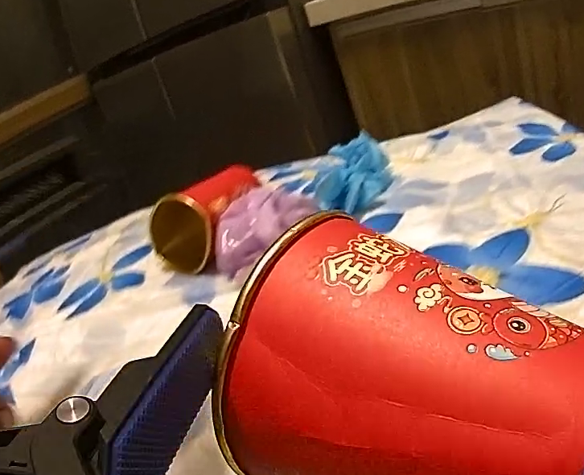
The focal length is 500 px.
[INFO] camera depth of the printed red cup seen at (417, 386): 9.5 cm.
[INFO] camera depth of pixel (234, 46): 90.8 cm.
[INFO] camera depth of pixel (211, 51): 94.5 cm.
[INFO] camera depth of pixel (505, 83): 78.7 cm.
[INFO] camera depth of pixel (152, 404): 9.0 cm.
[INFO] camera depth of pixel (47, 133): 126.8 cm.
